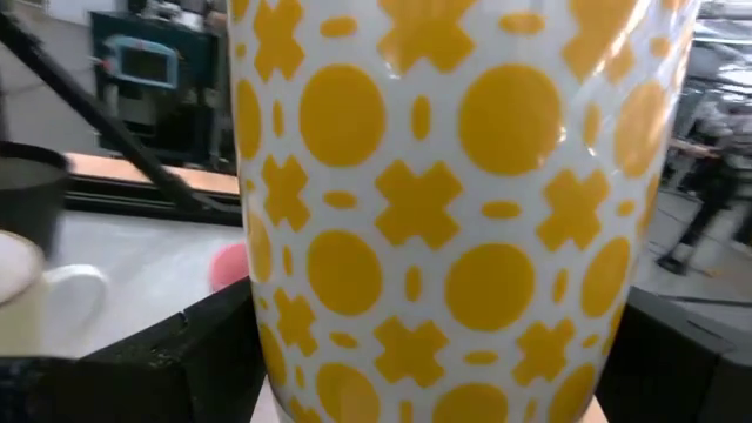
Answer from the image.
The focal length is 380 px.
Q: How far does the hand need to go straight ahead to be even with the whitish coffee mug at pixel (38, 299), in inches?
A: That'd be 3.8 in.
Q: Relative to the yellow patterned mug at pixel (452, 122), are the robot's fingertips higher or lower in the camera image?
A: The robot's fingertips are lower in the camera image.
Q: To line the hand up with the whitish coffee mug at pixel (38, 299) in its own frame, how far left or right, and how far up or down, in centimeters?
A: It's 21.6 cm left and 7.2 cm down.
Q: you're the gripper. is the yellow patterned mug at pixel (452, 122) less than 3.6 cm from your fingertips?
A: no
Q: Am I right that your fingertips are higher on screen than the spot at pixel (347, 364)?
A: Yes.
